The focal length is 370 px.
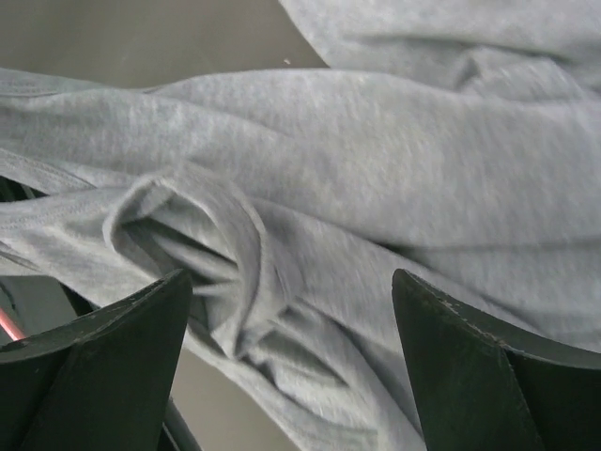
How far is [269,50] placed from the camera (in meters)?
0.236

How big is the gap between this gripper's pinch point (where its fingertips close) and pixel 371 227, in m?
0.059

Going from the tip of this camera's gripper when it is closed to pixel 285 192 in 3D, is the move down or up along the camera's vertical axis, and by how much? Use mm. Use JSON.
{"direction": "up", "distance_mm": 40}

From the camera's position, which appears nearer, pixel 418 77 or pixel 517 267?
pixel 517 267

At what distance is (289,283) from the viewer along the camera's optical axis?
0.639 ft

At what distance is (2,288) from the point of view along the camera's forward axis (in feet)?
1.118

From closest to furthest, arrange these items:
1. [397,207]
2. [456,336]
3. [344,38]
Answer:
1. [456,336]
2. [397,207]
3. [344,38]

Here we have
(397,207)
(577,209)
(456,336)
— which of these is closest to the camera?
(456,336)

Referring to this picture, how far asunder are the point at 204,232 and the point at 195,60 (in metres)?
0.141

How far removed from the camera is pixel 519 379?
6.5 centimetres

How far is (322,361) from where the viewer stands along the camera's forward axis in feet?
0.667

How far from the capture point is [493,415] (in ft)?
0.242

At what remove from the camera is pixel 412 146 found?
0.172m

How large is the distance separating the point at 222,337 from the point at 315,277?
73 millimetres

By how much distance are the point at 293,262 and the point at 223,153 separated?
75 millimetres

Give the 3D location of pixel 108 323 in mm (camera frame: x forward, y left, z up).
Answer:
(90, 47, -23)

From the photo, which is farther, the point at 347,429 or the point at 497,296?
the point at 347,429

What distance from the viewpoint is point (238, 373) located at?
9.09 inches

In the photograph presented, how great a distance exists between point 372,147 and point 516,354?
5.25 inches

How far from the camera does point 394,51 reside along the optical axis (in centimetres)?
19.1

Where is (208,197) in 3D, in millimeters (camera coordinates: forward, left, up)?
(165, 41, 14)

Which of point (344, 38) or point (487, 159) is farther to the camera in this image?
point (344, 38)

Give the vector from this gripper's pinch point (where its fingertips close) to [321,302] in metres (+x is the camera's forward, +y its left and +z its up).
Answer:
(0.045, -0.015, -0.018)

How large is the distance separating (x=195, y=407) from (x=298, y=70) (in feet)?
0.792

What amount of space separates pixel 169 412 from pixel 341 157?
23.3 centimetres

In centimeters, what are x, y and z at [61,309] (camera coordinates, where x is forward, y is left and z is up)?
(31.4, 20.6, -7.0)

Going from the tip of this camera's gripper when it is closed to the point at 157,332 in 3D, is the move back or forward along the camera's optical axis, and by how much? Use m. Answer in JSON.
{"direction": "back", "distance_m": 0.037}
